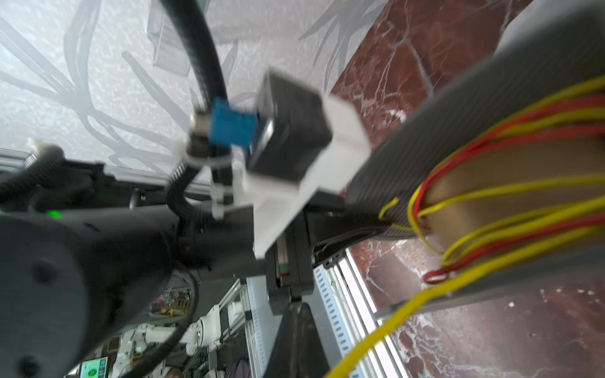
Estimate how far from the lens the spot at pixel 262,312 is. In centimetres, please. 71.3 centimetres.
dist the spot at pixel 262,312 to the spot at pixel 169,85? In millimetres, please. 677 millimetres.
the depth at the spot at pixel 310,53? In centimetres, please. 55.0 centimetres.
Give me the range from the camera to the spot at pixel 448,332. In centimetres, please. 30.2 centimetres.
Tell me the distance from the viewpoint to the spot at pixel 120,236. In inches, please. 3.5 inches.
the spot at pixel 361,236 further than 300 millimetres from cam No.
